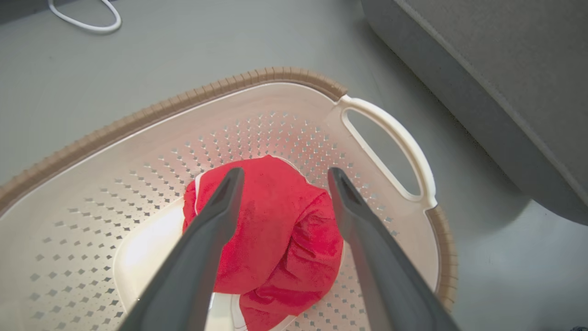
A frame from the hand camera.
Of the point at (175, 161) and the crumpled red garment at (275, 230), the more remote from the camera is the point at (175, 161).
The segment joining the point at (438, 265) and the cream perforated basket at (115, 174) has a length of 27.0 centimeters.
Between the point at (294, 224) and the point at (327, 129), the greater distance from the camera belongs to the point at (327, 129).
The distance of the point at (194, 240) from the crumpled red garment at (275, 230) is about 13.2 centimeters.
